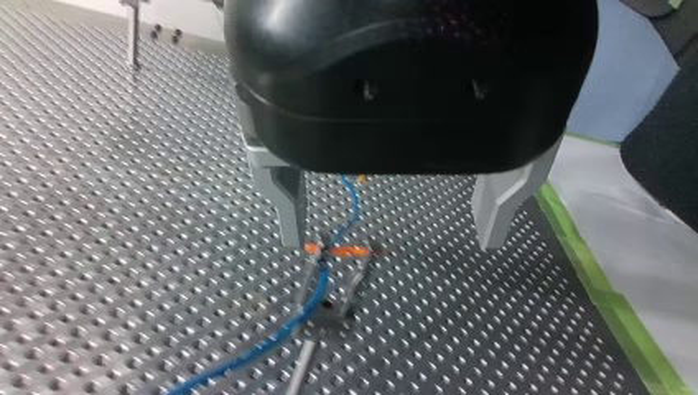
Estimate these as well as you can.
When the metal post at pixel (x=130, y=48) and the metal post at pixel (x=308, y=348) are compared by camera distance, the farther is the metal post at pixel (x=130, y=48).
